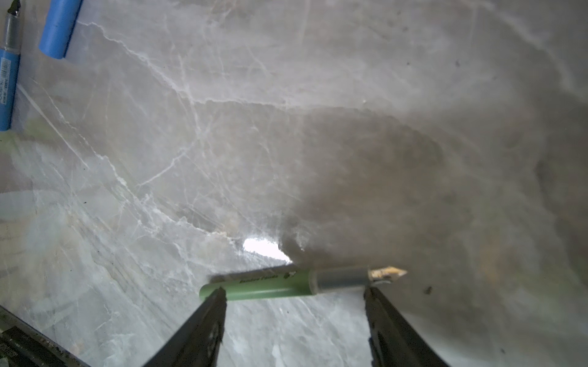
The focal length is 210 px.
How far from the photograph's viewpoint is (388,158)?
94 mm

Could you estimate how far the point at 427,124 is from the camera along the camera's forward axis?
8.7 centimetres

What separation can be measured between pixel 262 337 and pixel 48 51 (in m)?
0.253

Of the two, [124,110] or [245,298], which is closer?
[245,298]

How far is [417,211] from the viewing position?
3.64 inches

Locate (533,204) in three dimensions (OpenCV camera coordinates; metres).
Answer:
(0.092, 0.008, 0.079)

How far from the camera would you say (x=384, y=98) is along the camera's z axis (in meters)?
0.092

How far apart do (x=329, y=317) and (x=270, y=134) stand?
100 mm

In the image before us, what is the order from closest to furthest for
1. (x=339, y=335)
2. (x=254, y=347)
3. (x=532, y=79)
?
(x=532, y=79) < (x=339, y=335) < (x=254, y=347)

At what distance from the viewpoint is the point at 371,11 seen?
0.294ft

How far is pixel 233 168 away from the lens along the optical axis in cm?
12.4

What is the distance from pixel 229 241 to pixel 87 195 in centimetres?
15.1

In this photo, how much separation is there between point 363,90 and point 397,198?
0.049 meters

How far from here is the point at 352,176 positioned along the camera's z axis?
0.330 feet

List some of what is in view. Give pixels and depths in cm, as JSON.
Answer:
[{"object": "light green pen", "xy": [273, 286], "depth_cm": 11.6}]

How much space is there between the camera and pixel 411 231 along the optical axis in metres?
0.094

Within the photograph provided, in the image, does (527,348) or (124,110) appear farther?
(124,110)

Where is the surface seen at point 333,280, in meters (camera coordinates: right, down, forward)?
(0.020, 0.047, 0.105)
